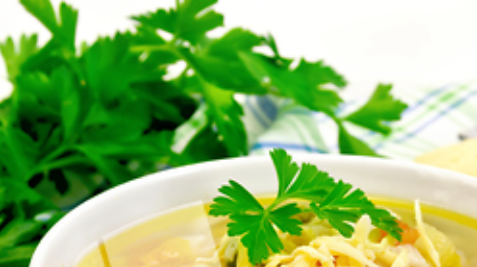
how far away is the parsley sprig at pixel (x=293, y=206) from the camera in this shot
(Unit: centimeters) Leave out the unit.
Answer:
36
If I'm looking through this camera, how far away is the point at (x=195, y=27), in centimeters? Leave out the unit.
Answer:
52
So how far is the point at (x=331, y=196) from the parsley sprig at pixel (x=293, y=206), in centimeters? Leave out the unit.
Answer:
1
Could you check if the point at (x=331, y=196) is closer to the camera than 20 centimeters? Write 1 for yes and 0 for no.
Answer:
0
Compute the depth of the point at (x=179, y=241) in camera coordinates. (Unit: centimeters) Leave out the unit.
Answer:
39
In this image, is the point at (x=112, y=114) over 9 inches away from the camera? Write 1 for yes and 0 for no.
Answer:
1
